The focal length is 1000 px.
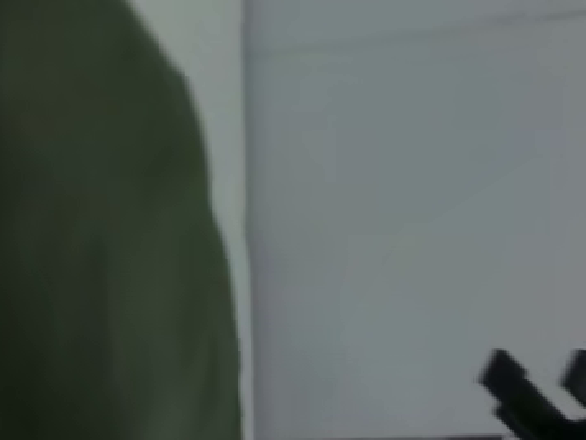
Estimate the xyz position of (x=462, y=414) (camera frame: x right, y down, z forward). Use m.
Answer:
(0.131, 0.152, 0.803)

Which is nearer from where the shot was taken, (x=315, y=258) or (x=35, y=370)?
(x=35, y=370)

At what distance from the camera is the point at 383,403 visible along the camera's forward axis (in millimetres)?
815

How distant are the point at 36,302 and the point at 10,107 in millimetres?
47

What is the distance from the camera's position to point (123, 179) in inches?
11.12

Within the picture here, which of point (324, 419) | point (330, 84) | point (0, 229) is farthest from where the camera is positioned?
point (330, 84)

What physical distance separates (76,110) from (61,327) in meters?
0.06

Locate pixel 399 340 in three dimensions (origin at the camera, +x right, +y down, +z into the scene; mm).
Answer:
(87, 99, 833)

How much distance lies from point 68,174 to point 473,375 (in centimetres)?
61.2

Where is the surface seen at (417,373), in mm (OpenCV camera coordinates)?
(99, 124, 820)

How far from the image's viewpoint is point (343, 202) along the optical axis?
0.89 metres

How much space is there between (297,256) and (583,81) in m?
0.29

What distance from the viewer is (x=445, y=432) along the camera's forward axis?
0.80 m

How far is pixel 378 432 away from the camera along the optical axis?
80.6 cm

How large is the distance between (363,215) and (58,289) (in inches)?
25.73

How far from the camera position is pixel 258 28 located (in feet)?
3.22

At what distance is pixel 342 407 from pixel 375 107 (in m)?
0.28

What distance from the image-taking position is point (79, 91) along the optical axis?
263 millimetres

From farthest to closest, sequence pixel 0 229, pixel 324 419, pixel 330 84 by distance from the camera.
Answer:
pixel 330 84 > pixel 324 419 > pixel 0 229

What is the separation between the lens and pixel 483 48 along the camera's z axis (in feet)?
3.06

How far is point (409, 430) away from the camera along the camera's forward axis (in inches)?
31.63

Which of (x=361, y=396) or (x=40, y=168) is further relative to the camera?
(x=361, y=396)

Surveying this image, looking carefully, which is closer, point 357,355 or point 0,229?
point 0,229
